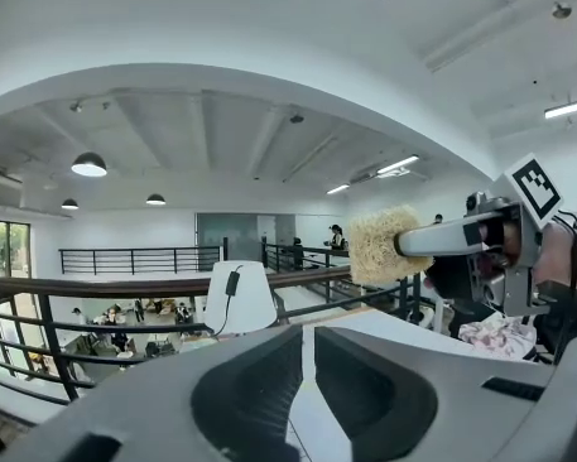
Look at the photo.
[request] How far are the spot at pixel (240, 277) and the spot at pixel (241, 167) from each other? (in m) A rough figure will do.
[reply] 5.5 m.
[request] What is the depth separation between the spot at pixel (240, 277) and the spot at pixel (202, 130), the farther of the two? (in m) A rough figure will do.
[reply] 3.2 m.
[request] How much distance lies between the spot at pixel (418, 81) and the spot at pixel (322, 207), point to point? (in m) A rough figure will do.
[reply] 4.8 m.
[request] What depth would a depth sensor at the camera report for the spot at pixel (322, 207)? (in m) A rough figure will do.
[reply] 6.3 m.
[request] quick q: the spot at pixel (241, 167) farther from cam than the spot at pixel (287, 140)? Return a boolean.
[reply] True
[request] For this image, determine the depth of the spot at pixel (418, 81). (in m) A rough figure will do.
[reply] 1.6 m.
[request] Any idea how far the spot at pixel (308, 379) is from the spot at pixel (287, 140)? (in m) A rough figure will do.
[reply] 4.4 m.
